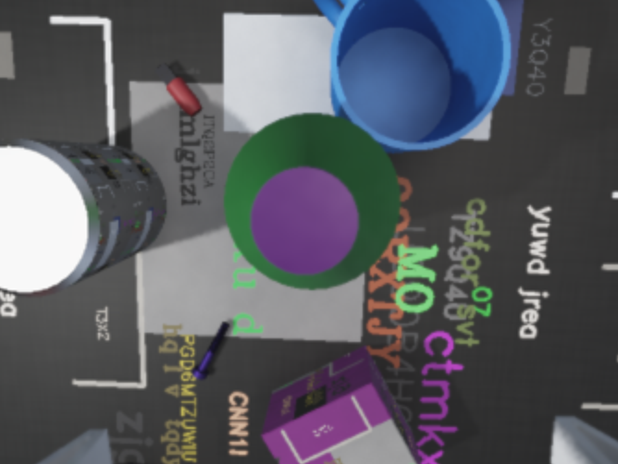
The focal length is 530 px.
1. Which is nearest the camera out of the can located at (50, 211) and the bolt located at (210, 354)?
can
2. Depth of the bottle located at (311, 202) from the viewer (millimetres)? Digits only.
147
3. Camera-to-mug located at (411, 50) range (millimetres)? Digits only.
329
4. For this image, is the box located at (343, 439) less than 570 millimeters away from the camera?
yes
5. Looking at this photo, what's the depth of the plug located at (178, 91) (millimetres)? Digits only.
329
